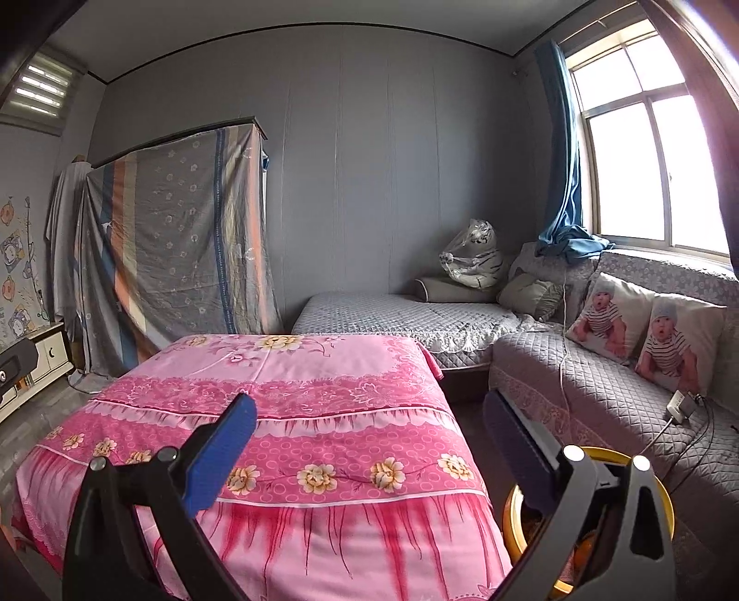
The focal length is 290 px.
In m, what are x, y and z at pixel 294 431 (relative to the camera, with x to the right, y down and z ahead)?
(-0.111, 0.172, 0.384)

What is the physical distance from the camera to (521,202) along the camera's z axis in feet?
6.943

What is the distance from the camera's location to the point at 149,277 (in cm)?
139.2

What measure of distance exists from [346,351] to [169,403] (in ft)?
1.373

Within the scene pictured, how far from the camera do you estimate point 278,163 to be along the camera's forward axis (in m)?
1.829

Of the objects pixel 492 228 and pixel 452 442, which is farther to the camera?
pixel 492 228

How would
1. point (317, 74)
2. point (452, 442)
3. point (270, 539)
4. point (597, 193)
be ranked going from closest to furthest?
point (270, 539)
point (452, 442)
point (597, 193)
point (317, 74)

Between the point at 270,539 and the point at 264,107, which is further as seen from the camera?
the point at 264,107

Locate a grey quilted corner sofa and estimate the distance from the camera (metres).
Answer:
(600, 383), 0.673 metres

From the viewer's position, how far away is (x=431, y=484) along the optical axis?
0.902 feet

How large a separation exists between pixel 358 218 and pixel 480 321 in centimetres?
116.1

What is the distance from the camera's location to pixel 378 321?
1.394 metres

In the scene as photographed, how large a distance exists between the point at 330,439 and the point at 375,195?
1941 mm

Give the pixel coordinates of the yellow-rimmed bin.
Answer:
[513,522]

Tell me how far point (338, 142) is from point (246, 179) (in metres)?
0.848

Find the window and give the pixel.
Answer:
(647, 170)

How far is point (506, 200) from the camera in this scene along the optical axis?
210.2 cm

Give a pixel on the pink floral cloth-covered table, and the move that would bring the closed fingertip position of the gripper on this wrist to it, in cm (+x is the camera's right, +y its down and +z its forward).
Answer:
(287, 407), offset (-14.1, 12.0, 31.8)

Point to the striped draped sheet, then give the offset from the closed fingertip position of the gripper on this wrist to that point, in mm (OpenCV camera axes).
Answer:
[180, 236], offset (-1132, -506, 1250)

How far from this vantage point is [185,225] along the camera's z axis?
4.496ft

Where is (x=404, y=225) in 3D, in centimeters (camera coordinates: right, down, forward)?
(26.1, -67.4, 207.1)

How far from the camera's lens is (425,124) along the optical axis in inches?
74.20
